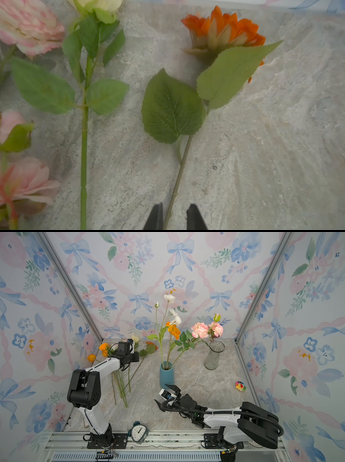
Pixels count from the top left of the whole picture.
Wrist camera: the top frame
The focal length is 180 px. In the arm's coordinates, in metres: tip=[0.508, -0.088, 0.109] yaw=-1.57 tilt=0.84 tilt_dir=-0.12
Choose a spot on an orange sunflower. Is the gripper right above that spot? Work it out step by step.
Orange sunflower: pixel (224, 30)
Going straight down, the gripper lands at: (160, 201)
Offset right in the image ≈ 0.054 m
Offset up in the image ≈ 0.150 m
Image right, in the arm's axes = (cos(yaw), sin(yaw)) = (cos(-1.57), sin(-1.57)) = (0.001, -1.000)
Image up, in the arm's axes = (-sin(yaw), cos(yaw)) = (1.000, 0.001)
Move = offset right * image right + offset up * image up = 0.054 * (0.001, -1.000) + 0.150 * (1.000, 0.001) = (0.150, -0.054) m
Target = tip + move = (0.508, -0.088) + (0.150, -0.054) = (0.658, -0.142) m
Length of the move = sqrt(0.150^2 + (-0.054)^2) = 0.159 m
Lined up (within 0.02 m)? 0.159 >= 0.02, so no
